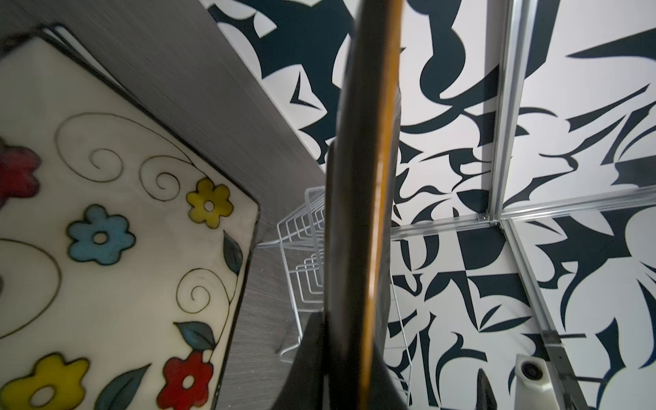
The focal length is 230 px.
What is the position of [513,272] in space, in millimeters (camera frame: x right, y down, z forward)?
(518, 210, 672)

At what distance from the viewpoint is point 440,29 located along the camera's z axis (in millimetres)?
367

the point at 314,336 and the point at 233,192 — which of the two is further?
the point at 233,192

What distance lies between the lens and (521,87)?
15.48 inches

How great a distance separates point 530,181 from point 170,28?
821mm

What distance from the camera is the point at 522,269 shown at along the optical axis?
64.7 centimetres

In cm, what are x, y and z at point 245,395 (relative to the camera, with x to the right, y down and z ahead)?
(-10.7, 21.9, 26.9)

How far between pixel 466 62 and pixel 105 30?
486mm

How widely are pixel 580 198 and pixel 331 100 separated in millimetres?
766

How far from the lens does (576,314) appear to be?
1.888ft

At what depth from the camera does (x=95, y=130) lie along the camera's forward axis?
16.1cm

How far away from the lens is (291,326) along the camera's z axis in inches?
14.35

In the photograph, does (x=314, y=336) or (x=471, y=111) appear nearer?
(x=314, y=336)

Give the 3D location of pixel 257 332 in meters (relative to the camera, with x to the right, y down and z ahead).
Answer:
(-0.103, 0.168, 0.302)

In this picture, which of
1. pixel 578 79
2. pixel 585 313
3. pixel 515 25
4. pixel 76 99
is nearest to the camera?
pixel 76 99

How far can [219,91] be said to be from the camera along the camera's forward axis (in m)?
0.32

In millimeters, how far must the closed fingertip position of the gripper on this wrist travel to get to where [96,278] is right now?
164

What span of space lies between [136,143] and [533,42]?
54.6 centimetres

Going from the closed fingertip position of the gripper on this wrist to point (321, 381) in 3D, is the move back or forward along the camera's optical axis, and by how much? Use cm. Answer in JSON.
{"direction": "back", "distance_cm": 2.6}

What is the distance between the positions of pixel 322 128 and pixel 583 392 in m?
0.80

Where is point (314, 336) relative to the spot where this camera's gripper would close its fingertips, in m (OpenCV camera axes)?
(-0.006, -0.007, -0.018)

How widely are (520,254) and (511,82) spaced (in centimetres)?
49.8

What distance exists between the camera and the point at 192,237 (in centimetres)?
21.2

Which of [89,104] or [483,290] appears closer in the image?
[89,104]

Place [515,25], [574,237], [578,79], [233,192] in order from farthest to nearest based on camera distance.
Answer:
1. [574,237]
2. [578,79]
3. [515,25]
4. [233,192]

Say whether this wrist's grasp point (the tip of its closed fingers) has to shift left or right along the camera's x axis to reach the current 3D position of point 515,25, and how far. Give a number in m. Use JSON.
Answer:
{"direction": "right", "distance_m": 0.254}

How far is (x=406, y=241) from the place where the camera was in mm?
858
